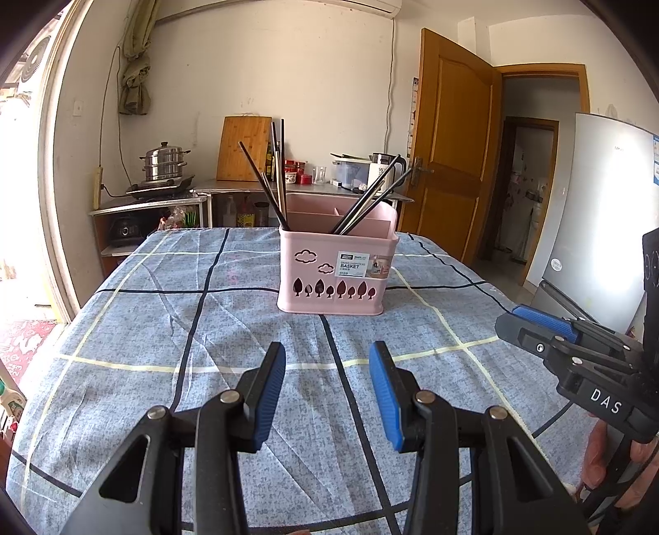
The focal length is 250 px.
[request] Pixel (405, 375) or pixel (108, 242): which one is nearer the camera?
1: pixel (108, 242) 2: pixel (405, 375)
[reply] 2
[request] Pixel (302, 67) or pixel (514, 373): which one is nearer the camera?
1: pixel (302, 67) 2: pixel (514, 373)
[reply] 2
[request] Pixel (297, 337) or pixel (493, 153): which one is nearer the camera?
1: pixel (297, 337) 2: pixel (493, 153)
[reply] 1
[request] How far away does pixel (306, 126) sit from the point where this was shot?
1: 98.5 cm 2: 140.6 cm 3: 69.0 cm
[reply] 2
